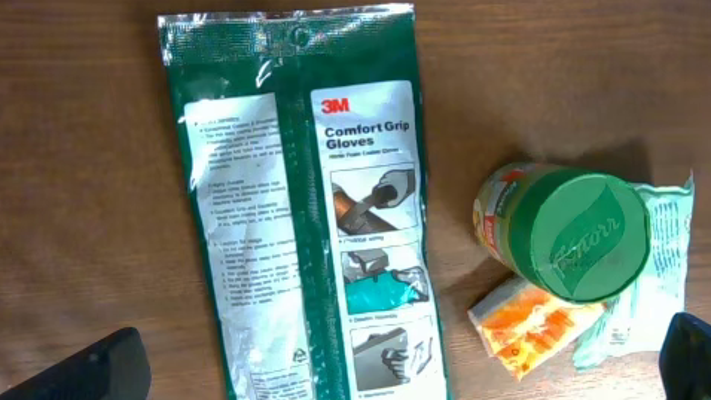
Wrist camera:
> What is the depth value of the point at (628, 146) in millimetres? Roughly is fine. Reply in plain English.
It's 311mm away.
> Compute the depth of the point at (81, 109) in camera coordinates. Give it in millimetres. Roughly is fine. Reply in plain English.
Depth: 277mm.
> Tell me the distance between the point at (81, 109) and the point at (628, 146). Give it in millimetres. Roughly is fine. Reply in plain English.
Just about 338mm.
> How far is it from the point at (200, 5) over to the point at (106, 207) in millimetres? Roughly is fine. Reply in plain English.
Best guess: 126mm.
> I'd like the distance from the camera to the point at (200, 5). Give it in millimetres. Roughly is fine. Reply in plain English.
Depth: 276mm.
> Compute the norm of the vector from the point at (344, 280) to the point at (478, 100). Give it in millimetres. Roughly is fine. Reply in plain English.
My estimate is 138mm.
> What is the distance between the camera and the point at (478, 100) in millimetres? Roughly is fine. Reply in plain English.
Approximately 297mm.
